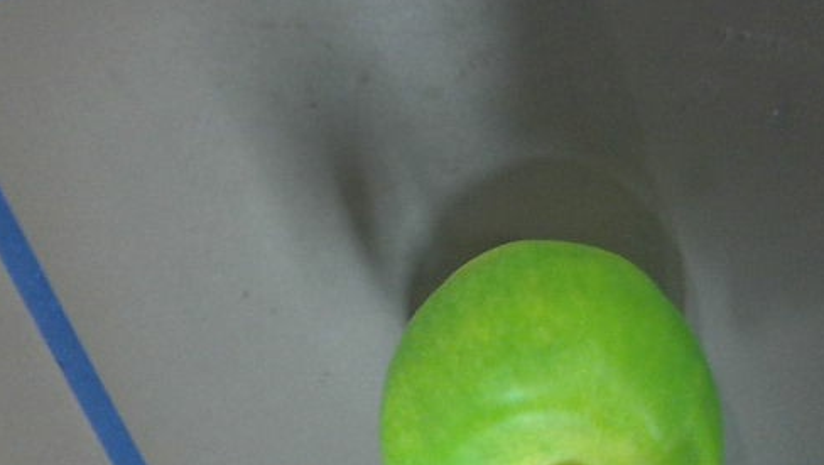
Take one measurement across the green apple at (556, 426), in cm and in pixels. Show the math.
Physical span: about 7.0 cm
Endpoints: (382, 426), (721, 426)
Span in the image = 721 - 382 = 339 px
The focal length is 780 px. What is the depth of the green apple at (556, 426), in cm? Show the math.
Depth = focal length * physical span / span in the image = 780 * 7.0 / 339 = 16.1 cm
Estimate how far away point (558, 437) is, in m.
0.148
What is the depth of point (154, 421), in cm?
22.8
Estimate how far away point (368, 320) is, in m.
0.215
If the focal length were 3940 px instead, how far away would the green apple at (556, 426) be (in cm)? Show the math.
Depth = focal length * physical span / span in the image = 3940 * 7.0 / 339 = 81.4 cm
